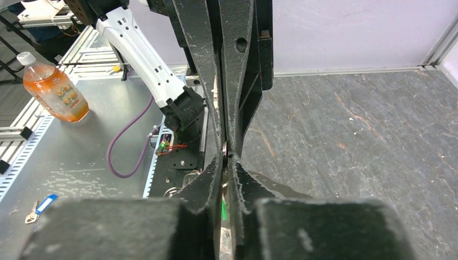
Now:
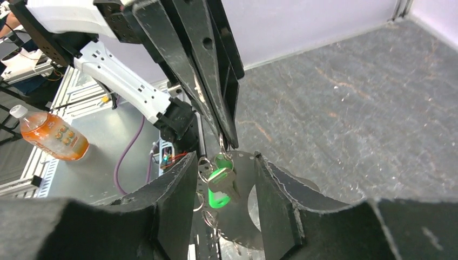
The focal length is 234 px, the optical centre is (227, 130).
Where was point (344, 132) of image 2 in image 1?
[349, 167]
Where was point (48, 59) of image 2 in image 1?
[70, 13]
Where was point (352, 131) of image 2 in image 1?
[357, 168]
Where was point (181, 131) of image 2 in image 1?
[187, 123]
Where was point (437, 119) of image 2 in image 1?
[445, 179]
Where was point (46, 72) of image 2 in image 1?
[64, 25]
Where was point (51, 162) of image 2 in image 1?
[46, 117]
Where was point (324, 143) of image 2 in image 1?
[326, 172]
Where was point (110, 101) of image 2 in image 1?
[121, 71]
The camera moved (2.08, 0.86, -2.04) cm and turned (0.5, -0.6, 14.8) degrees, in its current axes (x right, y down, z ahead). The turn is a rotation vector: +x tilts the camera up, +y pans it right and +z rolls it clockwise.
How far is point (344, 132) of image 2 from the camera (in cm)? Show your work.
Same point in image 1: (349, 167)
Lens distortion: small
With the camera's turn undone = (349, 167) rotated by (-0.5, 0.6, -14.8) degrees = (358, 136)
Shift in x = 358 - 344 = 14 px
Pixels from centre = 358 - 227 = 131 px
Depth = (focal length * move right - pixels from centre * move ahead) / shift = (234 * 2.08 - 131 * (-2.04)) / 14 = (486.72 - (-267.24)) / 14 = 753.96 / 14 = 53.9 cm
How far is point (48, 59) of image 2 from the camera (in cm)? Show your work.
Same point in image 1: (70, 13)
Lens distortion: small
With the camera's turn undone = (70, 13) rotated by (-0.5, 0.6, -14.8) degrees = (50, 59)
Shift in x = 50 - 48 = 2 px, too small to triangulate
Depth: about 110.0 cm
